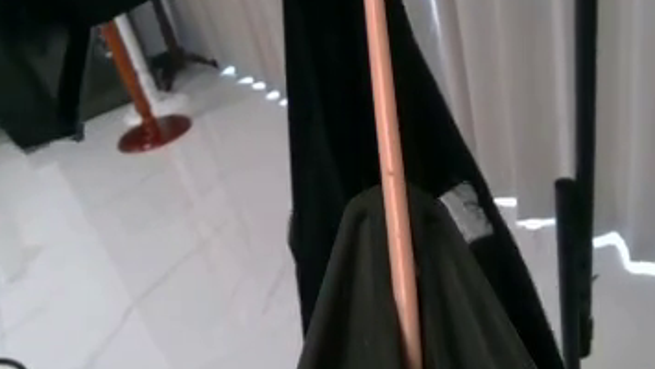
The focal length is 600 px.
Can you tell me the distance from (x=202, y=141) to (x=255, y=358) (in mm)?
1444

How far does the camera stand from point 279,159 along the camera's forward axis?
7.903ft

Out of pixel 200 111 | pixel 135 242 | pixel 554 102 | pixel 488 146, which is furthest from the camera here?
pixel 200 111

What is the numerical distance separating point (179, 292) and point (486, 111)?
1096 mm

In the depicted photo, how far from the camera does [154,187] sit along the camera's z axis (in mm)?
2546

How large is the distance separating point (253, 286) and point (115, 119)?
1947mm

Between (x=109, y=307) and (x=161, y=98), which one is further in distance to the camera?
(x=161, y=98)

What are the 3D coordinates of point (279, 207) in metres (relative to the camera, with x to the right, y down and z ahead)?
(-0.168, 0.083, 2.124)

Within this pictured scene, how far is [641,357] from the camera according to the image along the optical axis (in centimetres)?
128.9

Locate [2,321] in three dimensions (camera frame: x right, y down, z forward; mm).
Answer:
(-1123, 476, 2055)

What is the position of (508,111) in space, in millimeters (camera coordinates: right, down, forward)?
(503, -201, 1661)

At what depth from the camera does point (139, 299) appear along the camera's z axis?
1.928 m

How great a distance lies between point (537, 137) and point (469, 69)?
11.07 inches

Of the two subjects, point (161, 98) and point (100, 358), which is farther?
point (161, 98)

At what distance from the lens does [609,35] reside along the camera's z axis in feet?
4.285

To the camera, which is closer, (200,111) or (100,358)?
(100,358)

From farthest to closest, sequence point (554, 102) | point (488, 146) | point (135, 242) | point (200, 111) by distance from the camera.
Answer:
point (200, 111), point (135, 242), point (488, 146), point (554, 102)

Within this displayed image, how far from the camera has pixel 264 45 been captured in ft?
9.643

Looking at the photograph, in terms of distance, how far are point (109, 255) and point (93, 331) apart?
41.0 centimetres

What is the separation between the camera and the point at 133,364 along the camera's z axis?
66.26 inches

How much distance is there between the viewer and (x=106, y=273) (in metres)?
2.111

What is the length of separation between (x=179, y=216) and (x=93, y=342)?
614 mm

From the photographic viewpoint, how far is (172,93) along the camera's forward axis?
11.268 ft
